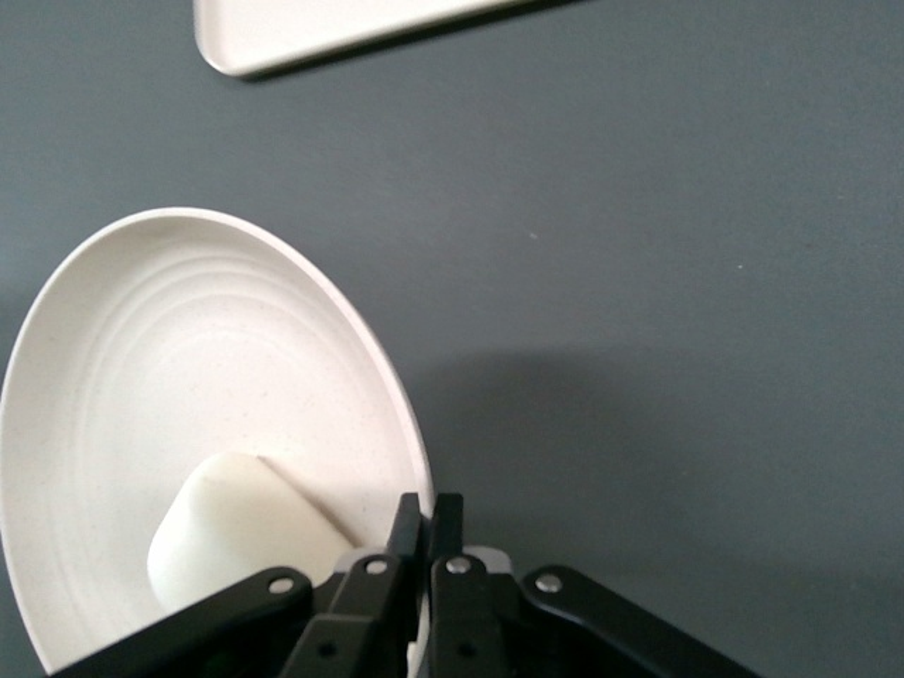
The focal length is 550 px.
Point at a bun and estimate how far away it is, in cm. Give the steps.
Position in the image: (233, 530)
Endpoints: (151, 542), (317, 508)
Apparent size = sqrt((317 - 151)**2 + (542 - 508)**2) = 169 px
Real size ~ 6.2 cm
Distance = focal length * real size / apparent size = 550 * 6.2 / 169 = 20.2 cm
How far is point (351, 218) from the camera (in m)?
0.34
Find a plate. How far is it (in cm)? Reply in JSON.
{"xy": [170, 369], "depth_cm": 22.1}
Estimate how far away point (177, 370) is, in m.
0.22
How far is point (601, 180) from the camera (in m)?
0.29
